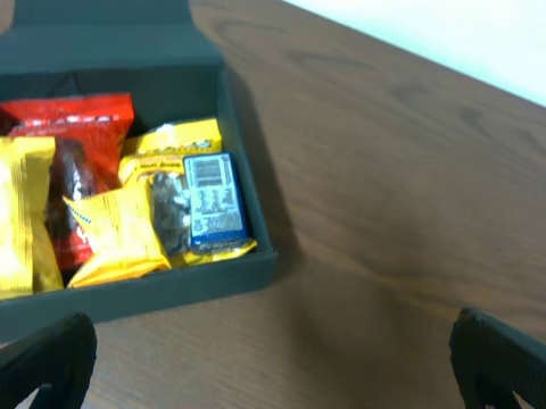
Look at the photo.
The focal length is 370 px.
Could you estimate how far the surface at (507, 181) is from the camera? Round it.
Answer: approx. 0.41 m
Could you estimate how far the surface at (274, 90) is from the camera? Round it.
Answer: approx. 0.42 m
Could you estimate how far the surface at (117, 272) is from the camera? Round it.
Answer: approx. 0.23 m
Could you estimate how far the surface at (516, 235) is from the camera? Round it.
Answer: approx. 0.37 m
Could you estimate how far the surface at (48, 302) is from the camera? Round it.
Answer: approx. 0.20 m
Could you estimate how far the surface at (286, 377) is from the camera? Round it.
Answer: approx. 0.27 m
